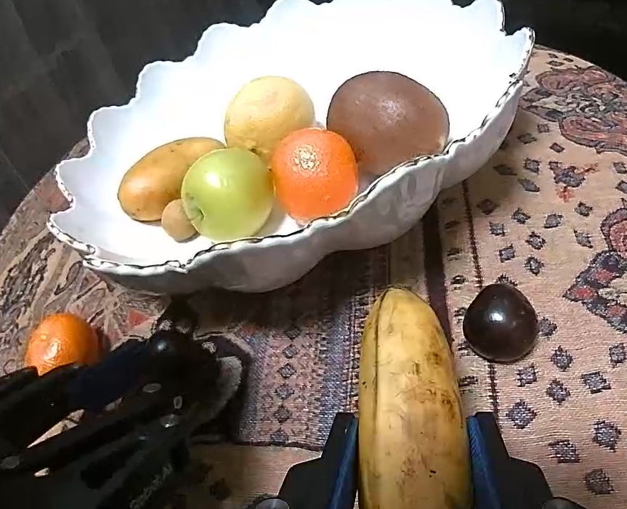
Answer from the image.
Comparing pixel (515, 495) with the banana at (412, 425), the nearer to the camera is pixel (515, 495).
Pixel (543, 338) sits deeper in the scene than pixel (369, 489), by 6.2 centimeters.
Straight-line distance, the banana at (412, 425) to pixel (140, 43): 60.8 centimeters.
